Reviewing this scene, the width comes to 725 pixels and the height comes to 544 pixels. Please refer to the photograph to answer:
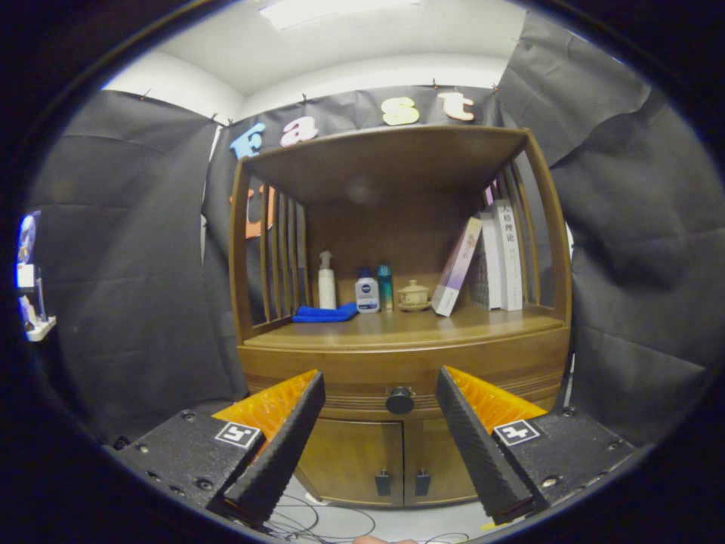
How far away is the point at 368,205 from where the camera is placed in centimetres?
68.0

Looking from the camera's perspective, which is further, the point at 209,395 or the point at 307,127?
the point at 307,127

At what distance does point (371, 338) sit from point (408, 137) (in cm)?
39.0

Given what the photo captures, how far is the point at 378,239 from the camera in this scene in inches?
26.57

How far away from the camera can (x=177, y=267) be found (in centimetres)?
85.4

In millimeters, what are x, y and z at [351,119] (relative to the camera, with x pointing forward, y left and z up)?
(1083, 81, 961)

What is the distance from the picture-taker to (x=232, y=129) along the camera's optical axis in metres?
1.149

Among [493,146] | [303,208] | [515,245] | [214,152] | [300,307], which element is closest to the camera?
[493,146]

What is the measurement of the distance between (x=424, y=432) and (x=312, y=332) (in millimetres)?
287

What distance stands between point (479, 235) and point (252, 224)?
37.92 inches

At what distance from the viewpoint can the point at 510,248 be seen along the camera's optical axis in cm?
43.1

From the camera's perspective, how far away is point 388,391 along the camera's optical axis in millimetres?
307

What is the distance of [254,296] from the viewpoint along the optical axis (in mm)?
1045

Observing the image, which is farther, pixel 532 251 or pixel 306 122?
pixel 306 122

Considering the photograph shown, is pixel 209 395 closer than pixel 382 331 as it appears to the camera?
No

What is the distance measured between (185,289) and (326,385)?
94.3 cm

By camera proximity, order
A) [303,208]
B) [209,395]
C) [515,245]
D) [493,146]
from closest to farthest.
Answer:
[493,146] → [515,245] → [303,208] → [209,395]

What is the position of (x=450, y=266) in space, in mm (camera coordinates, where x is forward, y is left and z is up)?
(520, -196, 15)

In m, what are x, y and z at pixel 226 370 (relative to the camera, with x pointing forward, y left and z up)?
(1.013, 0.716, -0.575)

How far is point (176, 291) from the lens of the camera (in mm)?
831

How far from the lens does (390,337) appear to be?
364 mm

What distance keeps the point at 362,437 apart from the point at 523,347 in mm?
302

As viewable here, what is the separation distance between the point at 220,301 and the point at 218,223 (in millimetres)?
442
